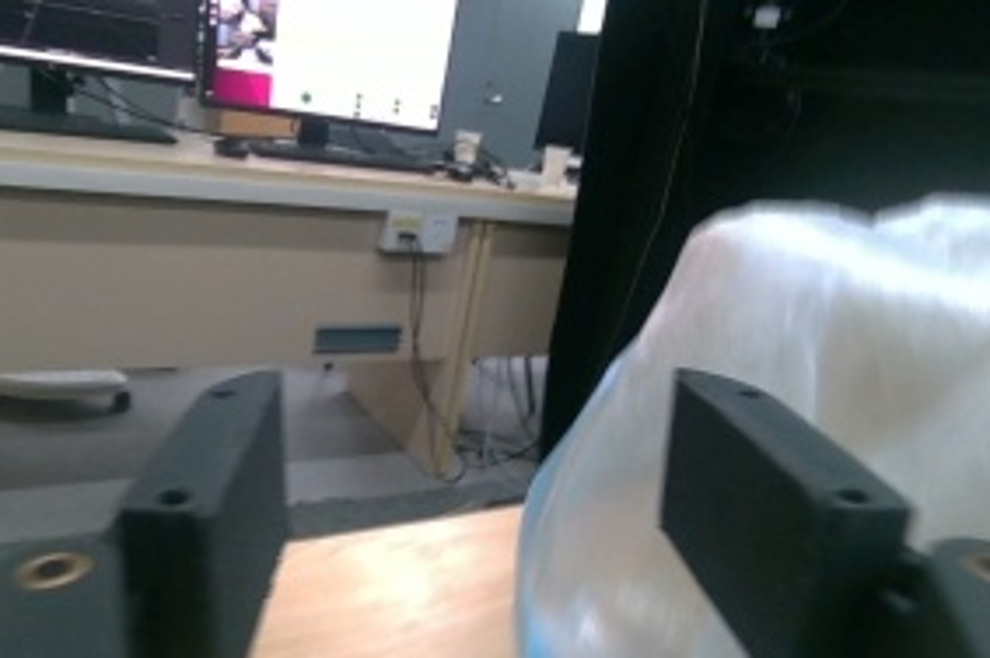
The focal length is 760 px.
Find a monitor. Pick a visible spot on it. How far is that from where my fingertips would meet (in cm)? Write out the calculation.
Where the fingertips would meet: pixel (465, 434), depth ≈ 11.4 cm
Monitor: pixel (330, 36), depth ≈ 172.9 cm
Ahead = object depth - fingertip depth = 172.9 - 11.4 = 161.5 cm
Right of the fingertips ≈ -17.0 cm
Down from the fingertips ≈ -80.0 cm
Straight-line distance = √(ahead² + right² + down²) = √(161.5² + (-17.0)² + (-80.0)²) = 181.0 cm
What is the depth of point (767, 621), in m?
0.077
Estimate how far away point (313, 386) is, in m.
2.320
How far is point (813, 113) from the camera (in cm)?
135.7
